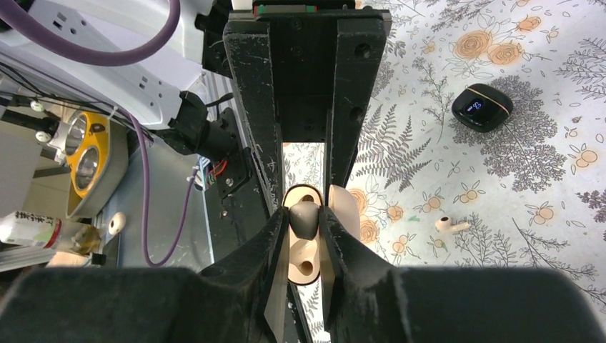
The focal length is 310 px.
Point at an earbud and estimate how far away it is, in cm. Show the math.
Position in the image: (444, 225)
Edges: (435, 224), (469, 224)
Apparent size = 469 - 435 = 34 px
True size ~ 3.1 cm
Distance from the camera = focal length * true size / apparent size = 310 * 3.1 / 34 = 28.3 cm
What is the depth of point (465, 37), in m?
0.373
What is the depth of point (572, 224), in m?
0.253
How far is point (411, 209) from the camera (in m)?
0.339
